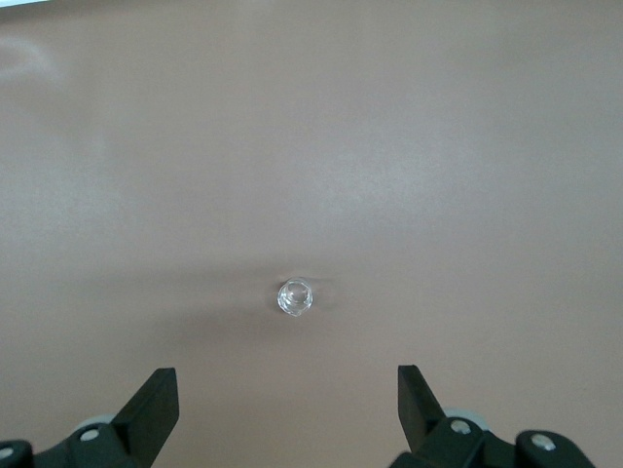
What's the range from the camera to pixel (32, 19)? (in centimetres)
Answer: 60.5 centimetres
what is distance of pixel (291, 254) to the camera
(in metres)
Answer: 0.613 metres
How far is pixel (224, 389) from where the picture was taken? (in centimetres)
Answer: 62.5 centimetres
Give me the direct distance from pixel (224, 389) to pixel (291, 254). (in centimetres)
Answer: 25.2 centimetres
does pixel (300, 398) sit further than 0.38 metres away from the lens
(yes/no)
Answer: Yes
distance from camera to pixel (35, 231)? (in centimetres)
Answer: 62.1 centimetres
